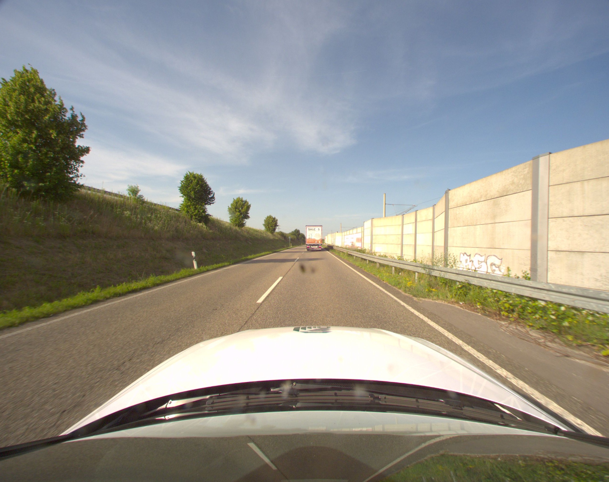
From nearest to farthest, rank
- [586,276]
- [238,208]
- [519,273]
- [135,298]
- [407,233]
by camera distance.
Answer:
[135,298], [586,276], [519,273], [407,233], [238,208]

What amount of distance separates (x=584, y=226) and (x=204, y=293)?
1095cm

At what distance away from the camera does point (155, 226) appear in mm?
15719

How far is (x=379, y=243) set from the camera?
2671 cm

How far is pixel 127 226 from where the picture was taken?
13.7 metres

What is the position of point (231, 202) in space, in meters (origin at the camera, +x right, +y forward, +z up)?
(-14.27, 42.26, 6.79)

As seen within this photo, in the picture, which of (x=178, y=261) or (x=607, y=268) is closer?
(x=607, y=268)

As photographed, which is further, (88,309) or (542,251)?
(542,251)

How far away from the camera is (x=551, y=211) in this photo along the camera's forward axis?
711 centimetres

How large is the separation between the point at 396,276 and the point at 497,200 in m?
4.95

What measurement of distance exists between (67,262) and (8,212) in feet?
10.6

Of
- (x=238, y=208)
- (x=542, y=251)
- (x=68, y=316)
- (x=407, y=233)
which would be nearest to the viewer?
(x=68, y=316)

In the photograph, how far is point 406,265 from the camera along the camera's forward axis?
8.91m

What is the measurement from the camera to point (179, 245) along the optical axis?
17.1 meters

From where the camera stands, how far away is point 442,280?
21.3 ft

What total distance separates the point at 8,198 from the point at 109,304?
31.3 ft

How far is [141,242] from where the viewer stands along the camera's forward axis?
46.0ft

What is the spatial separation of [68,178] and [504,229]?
66.3 ft

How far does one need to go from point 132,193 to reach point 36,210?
34.2ft

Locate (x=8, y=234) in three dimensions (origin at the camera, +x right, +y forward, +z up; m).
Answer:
(-10.73, 8.14, 0.20)

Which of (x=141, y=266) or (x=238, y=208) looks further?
(x=238, y=208)

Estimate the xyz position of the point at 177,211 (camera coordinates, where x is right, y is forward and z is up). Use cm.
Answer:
(-1375, 2385, 289)

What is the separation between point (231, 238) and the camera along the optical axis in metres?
30.3
